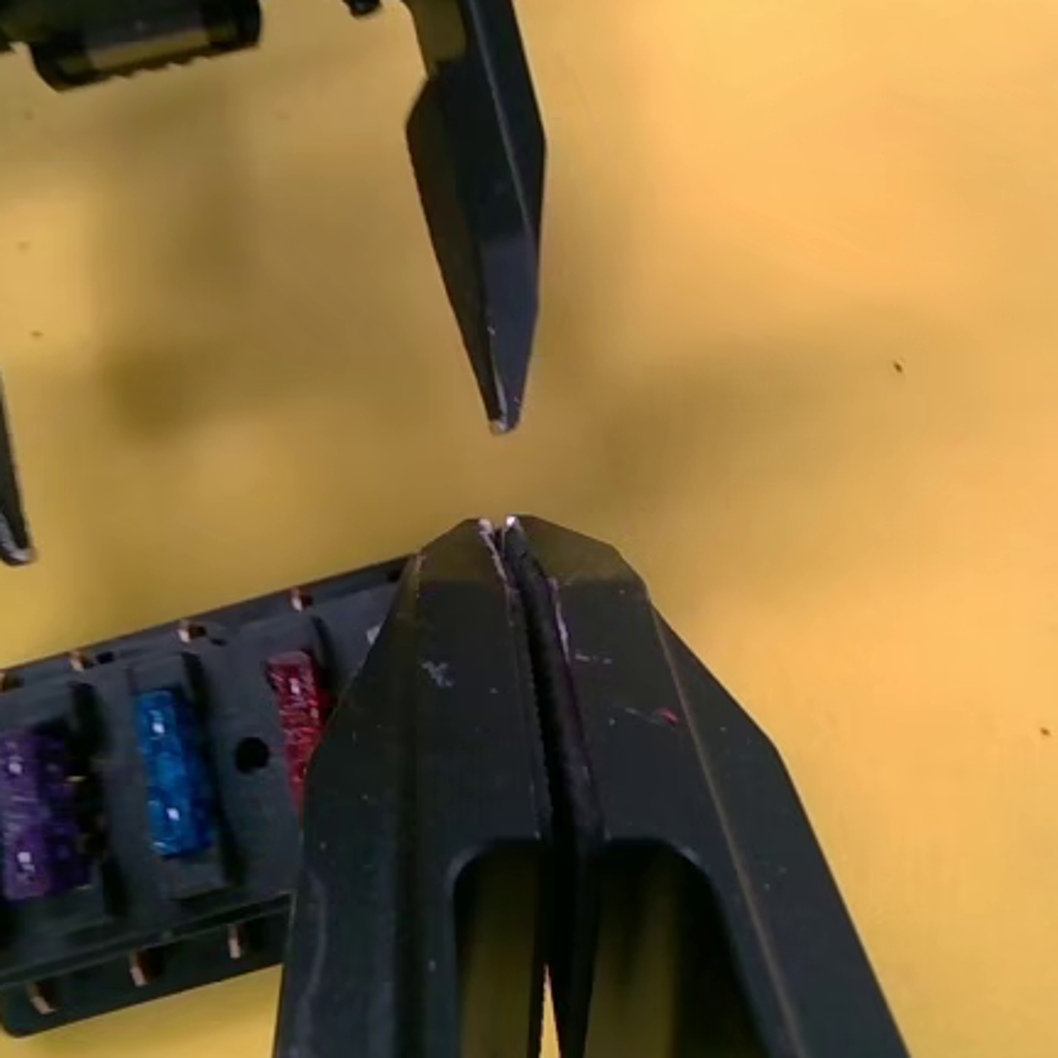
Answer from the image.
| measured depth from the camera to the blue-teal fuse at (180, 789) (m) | 0.13 |
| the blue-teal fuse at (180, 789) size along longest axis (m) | 0.02 |
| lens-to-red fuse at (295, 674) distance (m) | 0.13 |
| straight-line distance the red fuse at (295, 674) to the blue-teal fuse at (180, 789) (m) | 0.02 |
